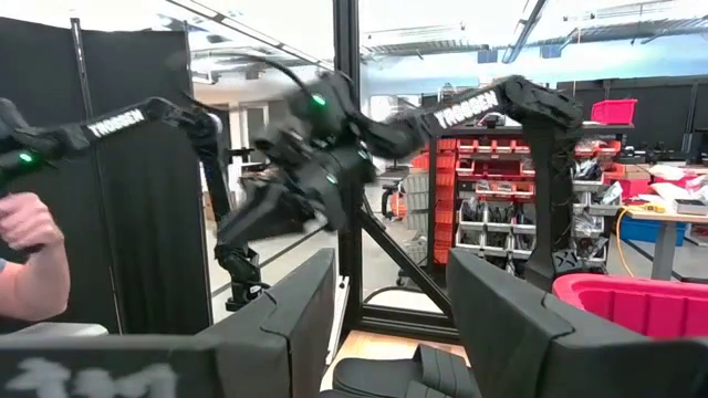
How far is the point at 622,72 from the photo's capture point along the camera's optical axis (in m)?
3.79

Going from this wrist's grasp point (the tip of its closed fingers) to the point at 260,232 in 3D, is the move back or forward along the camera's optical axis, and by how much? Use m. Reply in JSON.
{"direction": "forward", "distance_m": 0.270}

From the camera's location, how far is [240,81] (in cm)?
507.8

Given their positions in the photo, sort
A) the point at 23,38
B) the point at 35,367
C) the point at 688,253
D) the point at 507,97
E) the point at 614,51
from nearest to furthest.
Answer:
1. the point at 35,367
2. the point at 507,97
3. the point at 23,38
4. the point at 688,253
5. the point at 614,51

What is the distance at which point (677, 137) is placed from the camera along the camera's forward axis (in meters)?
3.54

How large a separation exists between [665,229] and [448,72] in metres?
3.41

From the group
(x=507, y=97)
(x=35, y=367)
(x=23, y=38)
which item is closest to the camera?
(x=35, y=367)

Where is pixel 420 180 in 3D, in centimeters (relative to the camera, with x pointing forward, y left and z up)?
(260.5, -47.6, 14.2)

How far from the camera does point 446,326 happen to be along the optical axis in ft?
2.09

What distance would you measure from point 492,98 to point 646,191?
2.25m

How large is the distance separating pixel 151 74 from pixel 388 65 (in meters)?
3.71

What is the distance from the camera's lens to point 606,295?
1.258ft

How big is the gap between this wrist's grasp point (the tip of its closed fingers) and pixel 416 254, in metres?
2.86

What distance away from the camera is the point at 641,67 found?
374.1 centimetres

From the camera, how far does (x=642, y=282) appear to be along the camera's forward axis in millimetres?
380

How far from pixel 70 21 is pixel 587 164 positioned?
106.76 inches

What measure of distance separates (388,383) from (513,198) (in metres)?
1.81

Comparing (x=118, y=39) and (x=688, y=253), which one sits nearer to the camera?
(x=118, y=39)

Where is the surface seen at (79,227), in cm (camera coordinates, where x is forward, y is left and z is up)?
(177.4, 138.4, -13.5)

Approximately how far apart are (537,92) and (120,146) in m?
1.95

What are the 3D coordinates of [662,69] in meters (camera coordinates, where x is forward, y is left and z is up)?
(3.681, -3.187, 1.364)

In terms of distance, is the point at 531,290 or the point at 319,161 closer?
the point at 531,290

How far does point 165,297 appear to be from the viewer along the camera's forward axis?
1917 mm

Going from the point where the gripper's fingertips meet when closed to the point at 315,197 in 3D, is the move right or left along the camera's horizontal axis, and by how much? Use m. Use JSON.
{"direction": "left", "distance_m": 0.050}

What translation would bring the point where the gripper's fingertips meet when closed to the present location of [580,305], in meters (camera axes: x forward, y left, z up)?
(0.231, -0.205, -0.083)

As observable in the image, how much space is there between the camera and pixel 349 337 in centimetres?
64.4

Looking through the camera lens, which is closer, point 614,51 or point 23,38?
point 23,38
